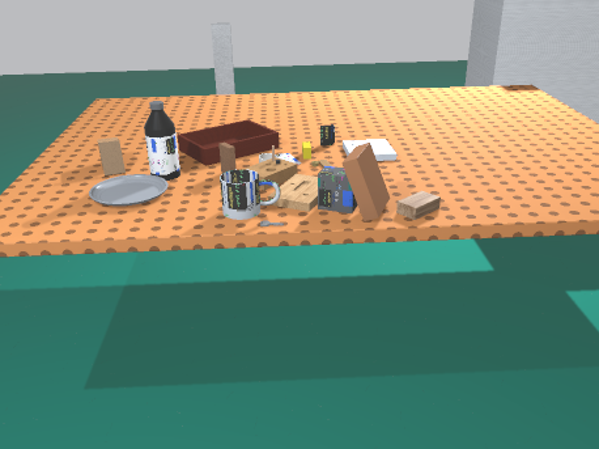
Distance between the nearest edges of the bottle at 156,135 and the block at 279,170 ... 6 inches
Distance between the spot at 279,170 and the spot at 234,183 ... 8 inches
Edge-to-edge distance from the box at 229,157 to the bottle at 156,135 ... 4 inches
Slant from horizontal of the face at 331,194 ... 90°
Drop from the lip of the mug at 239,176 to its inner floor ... 3 inches
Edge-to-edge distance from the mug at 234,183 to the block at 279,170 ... 3 inches
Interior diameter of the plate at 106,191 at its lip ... 6 inches
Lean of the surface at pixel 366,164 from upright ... 22°
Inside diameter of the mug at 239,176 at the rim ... 3 inches
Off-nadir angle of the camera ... 64°
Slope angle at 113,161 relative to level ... 58°
